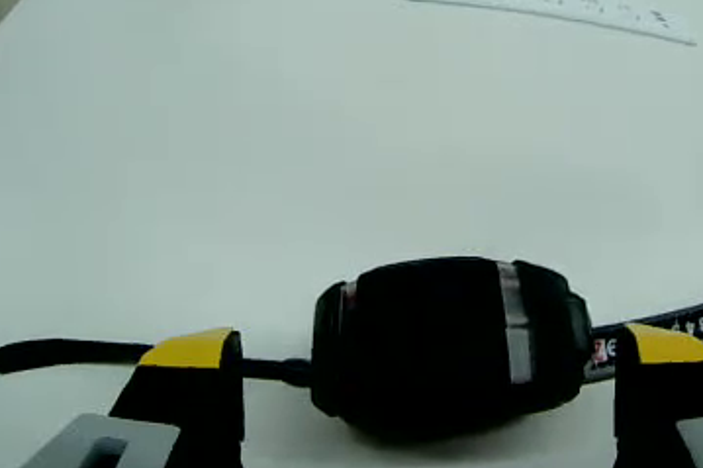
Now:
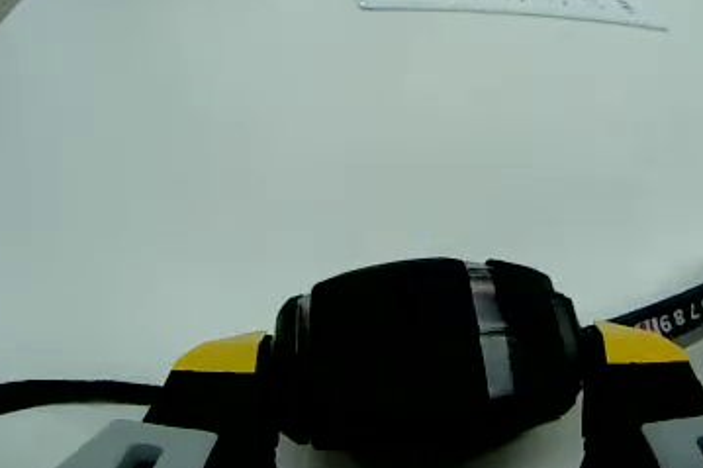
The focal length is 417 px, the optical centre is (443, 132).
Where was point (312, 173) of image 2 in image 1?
[346, 161]
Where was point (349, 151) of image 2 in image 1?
[383, 143]
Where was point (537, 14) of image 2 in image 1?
[574, 19]
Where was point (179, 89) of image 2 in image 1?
[216, 65]
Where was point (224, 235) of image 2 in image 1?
[255, 216]
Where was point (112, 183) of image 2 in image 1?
[145, 155]
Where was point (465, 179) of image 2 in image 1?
[492, 180]
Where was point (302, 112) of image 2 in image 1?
[339, 100]
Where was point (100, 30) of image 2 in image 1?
out of view
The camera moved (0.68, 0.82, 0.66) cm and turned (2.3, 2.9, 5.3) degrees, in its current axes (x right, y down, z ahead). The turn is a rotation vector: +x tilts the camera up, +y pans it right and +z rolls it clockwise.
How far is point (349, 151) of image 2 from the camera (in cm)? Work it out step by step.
Same point in image 1: (383, 143)
Lens distortion: small
With the camera's turn undone = (383, 143) rotated by (-2.3, -2.9, -5.3) degrees = (363, 166)
Shift in y = 166 - 151 = 15 px
Pixels from centre = 166 - 132 = 34 px
Depth = (focal length × move down - pixels from centre × move ahead) / shift = (417 × 0.82 - 34 × 0.66) / 15 = (341.94 - 22.44) / 15 = 319.5 / 15 = 21.3 cm
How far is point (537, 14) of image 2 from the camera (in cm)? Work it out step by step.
Same point in image 1: (574, 19)
Lens distortion: too large to triangulate
Estimated depth ≈ 33.6 cm
